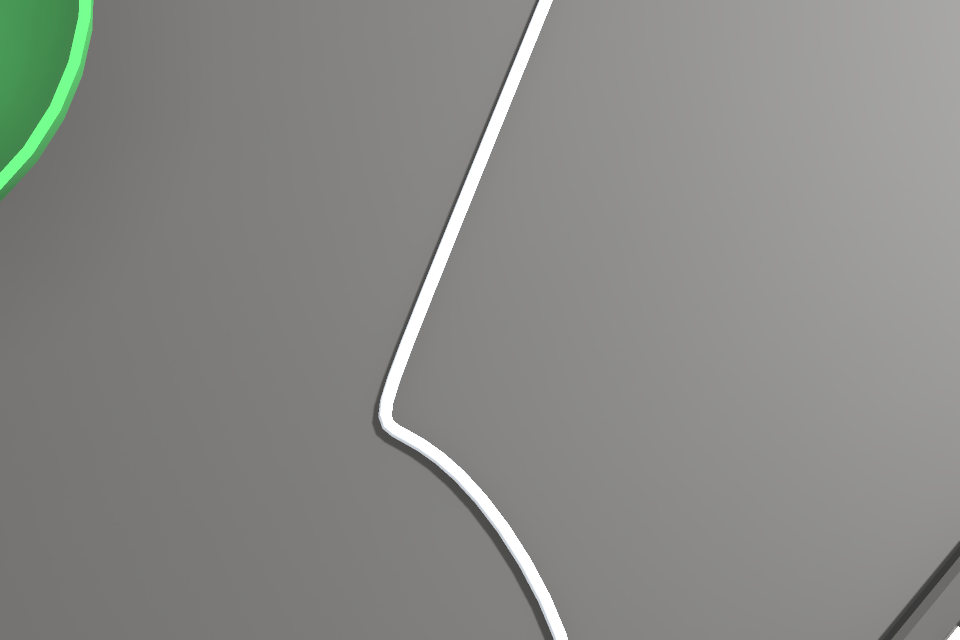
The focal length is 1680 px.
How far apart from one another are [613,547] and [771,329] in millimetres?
72

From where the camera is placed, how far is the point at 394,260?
450 mm

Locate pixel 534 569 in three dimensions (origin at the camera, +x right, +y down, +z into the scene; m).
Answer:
(0.014, 0.064, 0.430)

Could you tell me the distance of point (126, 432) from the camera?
0.441 m

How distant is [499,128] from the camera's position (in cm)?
45.5

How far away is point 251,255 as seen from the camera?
451 mm

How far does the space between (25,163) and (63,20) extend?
5.2 centimetres

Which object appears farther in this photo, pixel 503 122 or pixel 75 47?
pixel 503 122

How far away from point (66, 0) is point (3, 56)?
2.9cm

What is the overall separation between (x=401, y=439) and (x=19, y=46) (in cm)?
14.9

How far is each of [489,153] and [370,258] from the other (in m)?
0.043

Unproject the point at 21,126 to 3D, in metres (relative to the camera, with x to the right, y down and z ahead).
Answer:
(-0.121, -0.051, 0.443)

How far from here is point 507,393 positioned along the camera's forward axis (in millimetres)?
442

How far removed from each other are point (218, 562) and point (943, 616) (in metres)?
0.184

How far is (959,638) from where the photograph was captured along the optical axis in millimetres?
412

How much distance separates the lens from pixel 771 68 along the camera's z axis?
461 mm

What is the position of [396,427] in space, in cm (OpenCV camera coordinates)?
(-2.2, 2.8, 43.7)

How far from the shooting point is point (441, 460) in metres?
0.435

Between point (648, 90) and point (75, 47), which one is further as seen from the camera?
point (648, 90)

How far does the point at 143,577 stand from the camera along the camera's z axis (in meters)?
0.433
